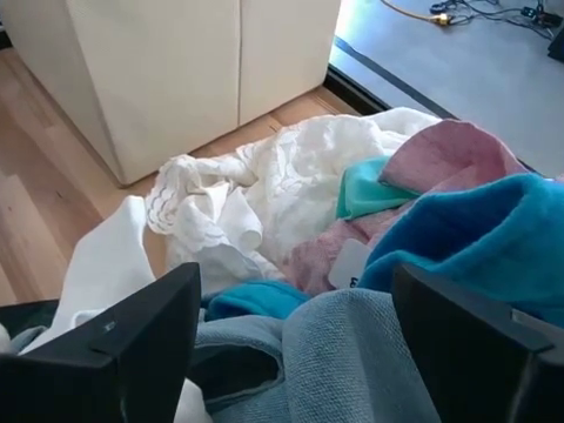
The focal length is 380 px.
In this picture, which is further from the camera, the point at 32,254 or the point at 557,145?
the point at 557,145

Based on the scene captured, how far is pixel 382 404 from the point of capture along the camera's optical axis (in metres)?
0.110

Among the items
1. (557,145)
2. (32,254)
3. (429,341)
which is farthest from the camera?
(557,145)

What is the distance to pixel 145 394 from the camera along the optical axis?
2.68 inches

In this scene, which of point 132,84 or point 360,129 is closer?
point 132,84

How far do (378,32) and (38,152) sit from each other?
2.379 meters

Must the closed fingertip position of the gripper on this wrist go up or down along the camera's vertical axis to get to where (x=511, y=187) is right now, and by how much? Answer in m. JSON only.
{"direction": "up", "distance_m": 0.026}

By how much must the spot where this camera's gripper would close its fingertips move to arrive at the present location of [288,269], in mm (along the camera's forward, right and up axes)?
(171, -2, -24)

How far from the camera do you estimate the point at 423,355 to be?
0.300 feet

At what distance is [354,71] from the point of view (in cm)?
207.8

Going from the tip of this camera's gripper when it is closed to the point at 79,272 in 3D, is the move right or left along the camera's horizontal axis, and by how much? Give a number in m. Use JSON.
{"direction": "left", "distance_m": 0.109}

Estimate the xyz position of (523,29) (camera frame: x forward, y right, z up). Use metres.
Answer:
(2.565, 1.602, 1.207)

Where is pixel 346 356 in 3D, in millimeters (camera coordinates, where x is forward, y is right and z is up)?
(114, 19, -43)

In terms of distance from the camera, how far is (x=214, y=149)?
415 millimetres

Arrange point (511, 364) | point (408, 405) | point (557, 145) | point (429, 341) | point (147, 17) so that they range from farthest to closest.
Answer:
point (557, 145) → point (147, 17) → point (408, 405) → point (429, 341) → point (511, 364)

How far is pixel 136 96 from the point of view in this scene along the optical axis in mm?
306

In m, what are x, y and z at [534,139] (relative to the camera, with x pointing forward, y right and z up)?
(1.903, 1.237, 0.356)

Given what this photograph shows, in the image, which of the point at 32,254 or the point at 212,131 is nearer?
the point at 32,254

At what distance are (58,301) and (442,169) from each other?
11.96 inches

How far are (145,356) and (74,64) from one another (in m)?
0.280

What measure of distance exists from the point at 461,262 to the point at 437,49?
2.546 meters

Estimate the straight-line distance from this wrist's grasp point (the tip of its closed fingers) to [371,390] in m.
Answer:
0.039

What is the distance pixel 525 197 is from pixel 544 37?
312.6cm

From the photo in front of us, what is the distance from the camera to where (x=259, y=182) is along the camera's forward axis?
0.343m

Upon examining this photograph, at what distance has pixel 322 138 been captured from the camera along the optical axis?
361 mm

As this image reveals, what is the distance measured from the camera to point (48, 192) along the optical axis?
1.179 feet

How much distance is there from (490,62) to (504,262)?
2.614 meters
